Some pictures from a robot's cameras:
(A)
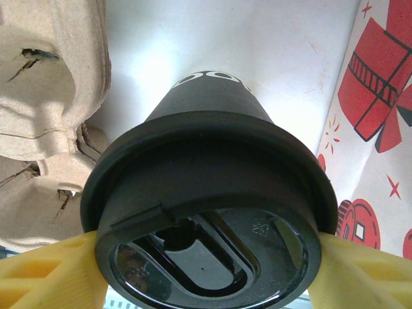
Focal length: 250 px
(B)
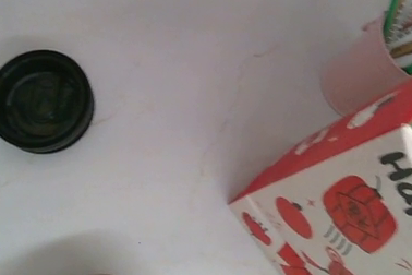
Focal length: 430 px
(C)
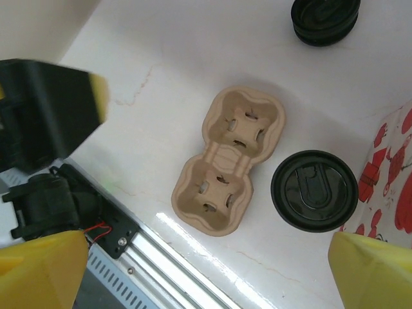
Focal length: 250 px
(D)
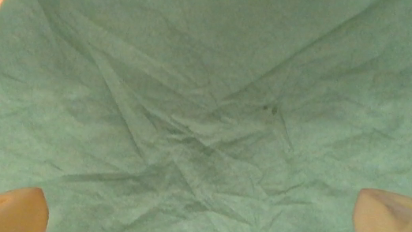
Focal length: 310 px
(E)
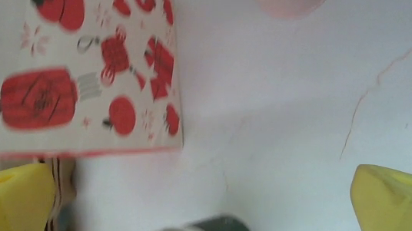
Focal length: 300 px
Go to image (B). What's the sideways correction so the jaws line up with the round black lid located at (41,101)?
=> 14.4 cm to the left
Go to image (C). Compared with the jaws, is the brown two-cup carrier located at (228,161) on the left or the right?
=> right
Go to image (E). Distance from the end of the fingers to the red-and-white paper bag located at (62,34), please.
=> approximately 19.4 cm
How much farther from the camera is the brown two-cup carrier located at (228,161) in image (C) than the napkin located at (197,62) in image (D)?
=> 24.0 cm
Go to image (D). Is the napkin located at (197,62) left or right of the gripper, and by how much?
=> 0.1 cm to the left
